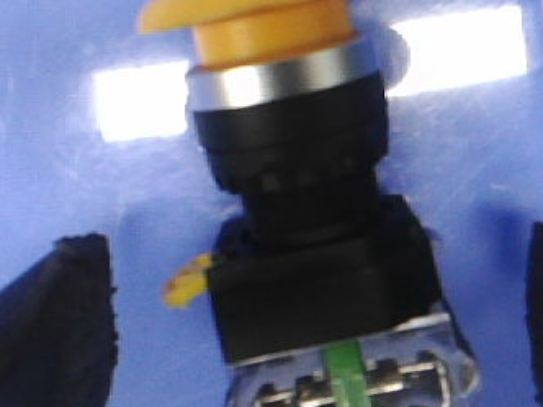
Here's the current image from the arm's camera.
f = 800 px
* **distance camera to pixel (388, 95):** 140 mm
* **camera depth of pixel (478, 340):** 145 mm
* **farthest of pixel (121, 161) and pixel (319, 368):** pixel (121, 161)
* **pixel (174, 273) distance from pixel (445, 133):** 55 mm
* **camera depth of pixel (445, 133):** 140 mm
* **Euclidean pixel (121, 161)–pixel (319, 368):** 52 mm
